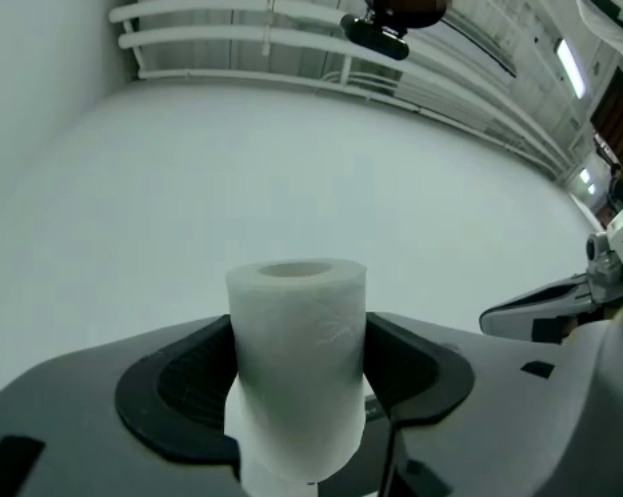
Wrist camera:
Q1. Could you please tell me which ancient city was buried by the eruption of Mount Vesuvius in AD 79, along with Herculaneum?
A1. Pompeii

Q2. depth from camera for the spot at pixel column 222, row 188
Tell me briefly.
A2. Approximately 41 cm.

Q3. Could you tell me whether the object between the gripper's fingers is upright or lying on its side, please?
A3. It is upright.

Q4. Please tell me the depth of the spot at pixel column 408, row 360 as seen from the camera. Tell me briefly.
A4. Estimated at 8 cm.

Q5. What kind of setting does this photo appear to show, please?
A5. An indoor space with white walls and overhead pipes

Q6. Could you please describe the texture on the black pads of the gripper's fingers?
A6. The black pads have a fine grid-like texture on their inner faces.

